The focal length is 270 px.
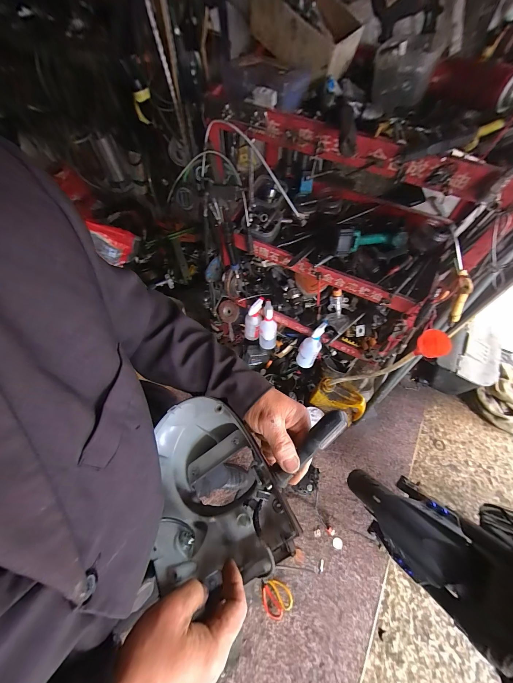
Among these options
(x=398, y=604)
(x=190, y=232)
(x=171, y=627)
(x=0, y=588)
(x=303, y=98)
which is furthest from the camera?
(x=190, y=232)

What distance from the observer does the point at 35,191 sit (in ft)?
0.57

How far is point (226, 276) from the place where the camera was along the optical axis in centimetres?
96.7

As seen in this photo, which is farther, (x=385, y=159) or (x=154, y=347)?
(x=385, y=159)

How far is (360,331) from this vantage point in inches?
40.28

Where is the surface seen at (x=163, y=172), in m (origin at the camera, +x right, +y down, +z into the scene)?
(-0.418, -0.762, 1.210)

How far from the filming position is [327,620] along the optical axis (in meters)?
0.99

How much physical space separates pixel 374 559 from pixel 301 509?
32.7 cm

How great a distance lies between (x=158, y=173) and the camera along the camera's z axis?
4.023 ft

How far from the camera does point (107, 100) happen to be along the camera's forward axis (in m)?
1.06

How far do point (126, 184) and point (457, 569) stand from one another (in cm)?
182.8

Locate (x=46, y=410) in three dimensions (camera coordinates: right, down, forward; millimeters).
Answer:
(-129, 42, 165)

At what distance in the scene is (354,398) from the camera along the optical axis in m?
1.08

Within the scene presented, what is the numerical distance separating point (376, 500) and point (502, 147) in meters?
0.94

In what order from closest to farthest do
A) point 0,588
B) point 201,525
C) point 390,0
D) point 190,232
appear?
point 0,588
point 201,525
point 390,0
point 190,232

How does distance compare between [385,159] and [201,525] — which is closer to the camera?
[201,525]

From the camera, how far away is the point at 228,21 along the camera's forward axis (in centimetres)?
68.3

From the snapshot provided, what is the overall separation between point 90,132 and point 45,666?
4.640ft

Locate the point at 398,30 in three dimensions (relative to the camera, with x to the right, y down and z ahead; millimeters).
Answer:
(334, -735, 633)

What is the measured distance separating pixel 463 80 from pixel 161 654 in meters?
1.02

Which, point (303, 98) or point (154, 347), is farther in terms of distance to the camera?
point (303, 98)

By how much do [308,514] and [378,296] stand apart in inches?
37.37

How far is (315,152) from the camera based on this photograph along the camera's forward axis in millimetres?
566
